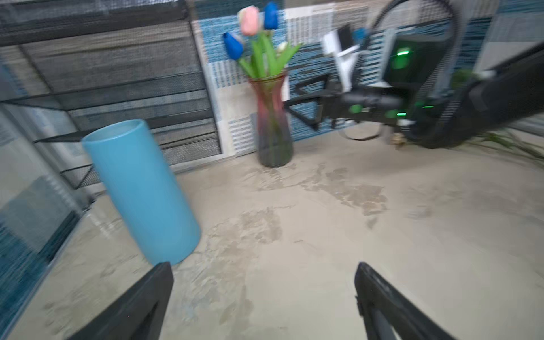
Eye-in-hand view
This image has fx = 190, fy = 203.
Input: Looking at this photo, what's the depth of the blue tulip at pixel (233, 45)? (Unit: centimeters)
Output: Around 35.6 centimeters.
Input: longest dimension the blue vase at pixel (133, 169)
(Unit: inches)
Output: 8.7 inches end to end.
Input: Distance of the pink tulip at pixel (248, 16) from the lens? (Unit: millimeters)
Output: The depth is 350 millimeters.
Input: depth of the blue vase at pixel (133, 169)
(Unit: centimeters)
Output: 24.0 centimeters or so.
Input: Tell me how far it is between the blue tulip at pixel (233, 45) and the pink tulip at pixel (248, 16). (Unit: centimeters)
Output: I'd say 5.6 centimeters.
